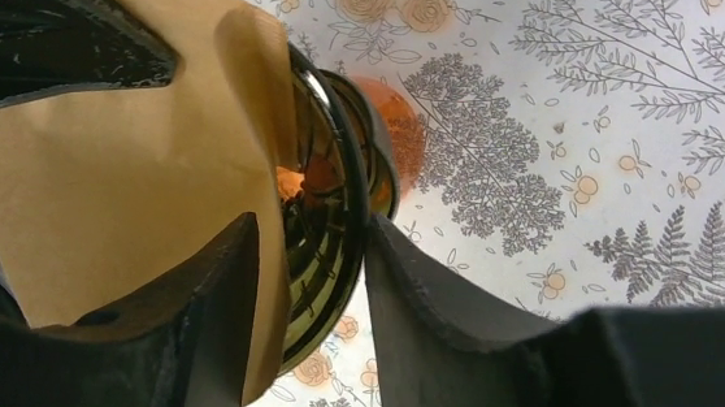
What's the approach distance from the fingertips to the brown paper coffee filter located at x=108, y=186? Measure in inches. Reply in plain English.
The brown paper coffee filter located at x=108, y=186 lies ahead of the gripper tips, along the gripper axis, by 0.3 in.
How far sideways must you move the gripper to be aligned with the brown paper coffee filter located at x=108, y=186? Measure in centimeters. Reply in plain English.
The arm's lateral step to align the jaws with the brown paper coffee filter located at x=108, y=186 is 5.7 cm left.
